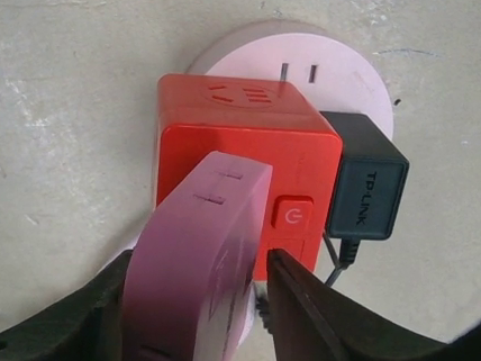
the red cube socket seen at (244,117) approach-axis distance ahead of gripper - 4 cm
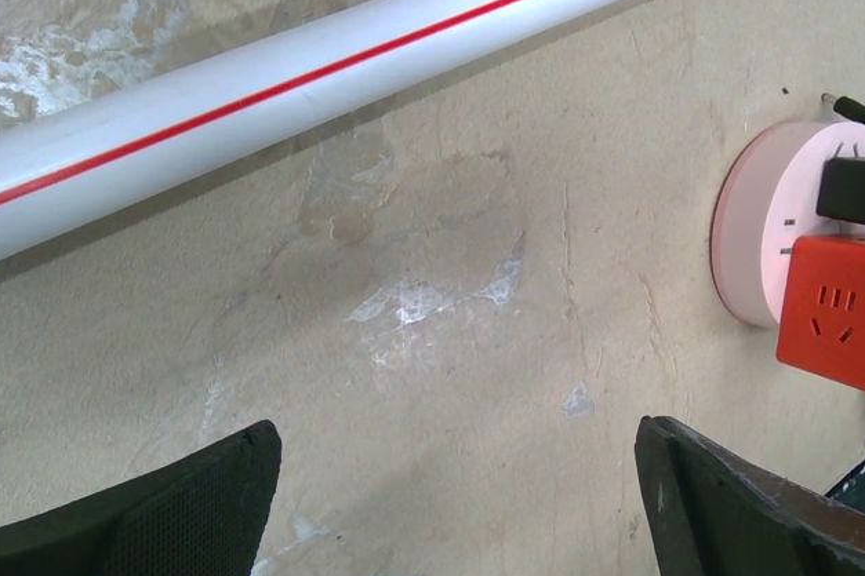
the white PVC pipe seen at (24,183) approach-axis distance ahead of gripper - 3 cm
